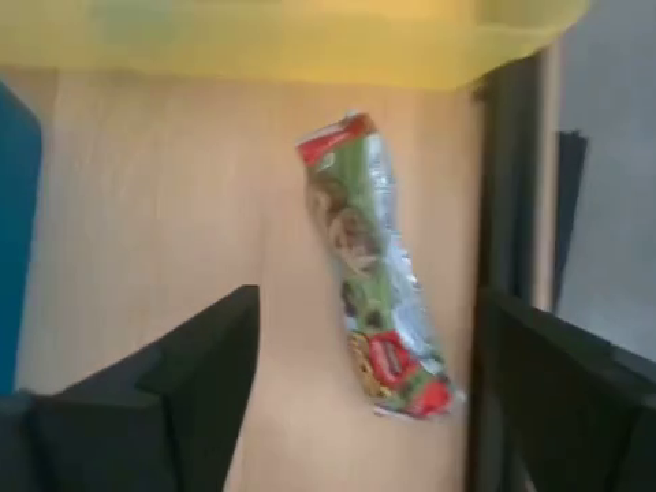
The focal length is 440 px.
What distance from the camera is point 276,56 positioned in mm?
175

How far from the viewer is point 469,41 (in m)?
0.16

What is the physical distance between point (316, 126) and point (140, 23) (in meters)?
0.08

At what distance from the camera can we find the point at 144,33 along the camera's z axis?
158 millimetres

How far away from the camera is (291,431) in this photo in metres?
0.20

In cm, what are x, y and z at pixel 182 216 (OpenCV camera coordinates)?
(-6.5, -1.3, 19.6)

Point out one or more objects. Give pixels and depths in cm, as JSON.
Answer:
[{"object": "crinkled red-and-green foil granola bar", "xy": [372, 306], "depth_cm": 17.9}]

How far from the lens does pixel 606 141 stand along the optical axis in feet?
0.76

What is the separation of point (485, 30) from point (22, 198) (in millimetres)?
187

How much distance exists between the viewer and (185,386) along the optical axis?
0.06 metres

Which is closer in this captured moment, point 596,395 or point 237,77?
point 596,395

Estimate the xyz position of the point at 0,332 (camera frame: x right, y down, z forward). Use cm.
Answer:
(-12.8, 3.4, 17.0)

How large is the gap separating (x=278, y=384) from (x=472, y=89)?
0.542 feet

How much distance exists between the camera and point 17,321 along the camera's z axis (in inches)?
7.22

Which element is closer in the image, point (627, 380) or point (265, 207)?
point (627, 380)

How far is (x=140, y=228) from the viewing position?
0.637 ft

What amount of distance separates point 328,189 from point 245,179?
0.04 meters

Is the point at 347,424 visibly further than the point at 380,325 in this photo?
Yes
